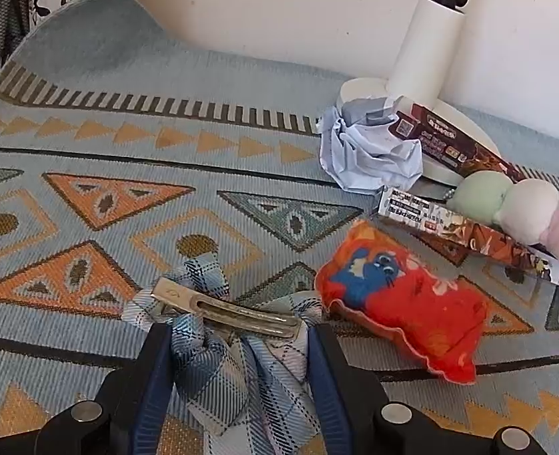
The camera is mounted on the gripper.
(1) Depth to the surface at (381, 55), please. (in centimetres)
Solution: 39.7 cm.
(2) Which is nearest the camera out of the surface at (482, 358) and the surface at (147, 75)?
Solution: The surface at (482, 358).
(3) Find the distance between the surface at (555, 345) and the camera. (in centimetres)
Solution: 19.9 cm.
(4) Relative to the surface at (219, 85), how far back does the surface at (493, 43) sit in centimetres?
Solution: 5.9 cm.
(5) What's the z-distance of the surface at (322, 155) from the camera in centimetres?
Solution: 25.0 cm.
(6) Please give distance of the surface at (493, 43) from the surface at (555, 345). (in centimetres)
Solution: 34.4 cm.
